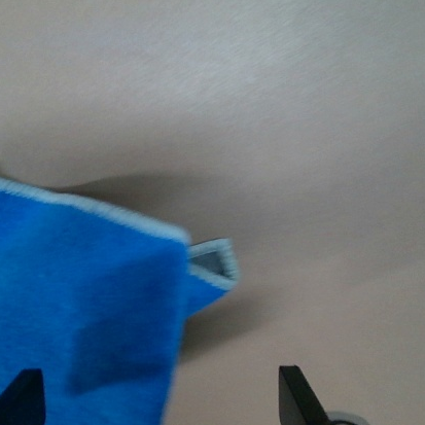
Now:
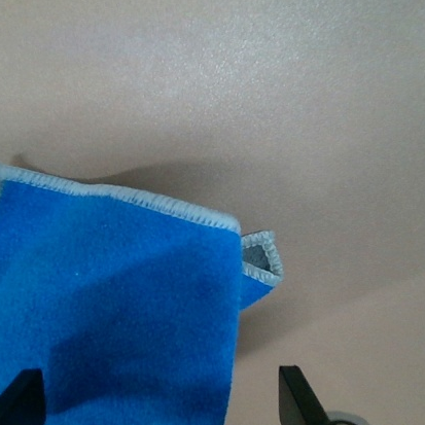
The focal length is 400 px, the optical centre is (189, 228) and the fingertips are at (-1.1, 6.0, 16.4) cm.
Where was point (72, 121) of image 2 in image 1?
[49, 130]
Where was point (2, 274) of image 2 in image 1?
out of view
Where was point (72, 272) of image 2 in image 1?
[38, 273]
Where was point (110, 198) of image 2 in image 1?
[73, 208]
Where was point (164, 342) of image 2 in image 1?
[115, 339]
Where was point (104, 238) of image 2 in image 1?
[67, 243]
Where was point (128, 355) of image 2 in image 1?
[83, 350]
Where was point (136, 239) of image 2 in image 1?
[95, 245]
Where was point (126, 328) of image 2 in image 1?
[82, 326]
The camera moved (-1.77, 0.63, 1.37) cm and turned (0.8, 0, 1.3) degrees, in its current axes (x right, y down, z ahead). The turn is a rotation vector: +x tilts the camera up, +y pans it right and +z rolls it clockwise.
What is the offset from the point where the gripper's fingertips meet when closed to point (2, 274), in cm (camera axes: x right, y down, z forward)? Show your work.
Match in image 1: out of view, so can't triangulate
Depth by eye ≈ 17.1 cm
Right of the camera = (x - centre x) * depth / focal length = (2 - 189) * 17.1 / 400 = -8.0 cm
Down from the camera = (y - centre y) * depth / focal length = (274 - 228) * 17.1 / 400 = 2.0 cm
Offset = (right, down, depth) - fingertips = (-8.0, 2.0, 17.1) - (-1.1, 6.0, 16.4) = (-6.9, -4.0, 0.7) cm
Is that point where the fingertips would close? no
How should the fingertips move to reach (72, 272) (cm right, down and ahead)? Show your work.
Match in image 1: (38, 273)
Lens distortion: small
Corrected for the turn = (38, 273) rotated by (-0.8, 0, -1.3) degrees = (39, 282)
Parallax in x = 39 - 72 = -33 px
Pixels from centre = 39 - 189 = -150 px
Depth = (focal length * move right - pixels from centre * move ahead) / parallax = (400 * (-1.77) - (-150) * 1.37) / (-33) = (-708 - (-205.5)) / (-33) = -502.5 / (-33) = 15.2 cm
Right of the camera = (x - centre x) * depth / focal length = (72 - 189) * 15.2 / 400 = -4.4 cm
Down from the camera = (y - centre y) * depth / focal length = (272 - 228) * 15.2 / 400 = 1.7 cm
Offset = (right, down, depth) - fingertips = (-4.4, 1.7, 15.2) - (-1.1, 6.0, 16.4) = (-3.3, -4.3, -1.2) cm
Is that point where the fingertips would close? no
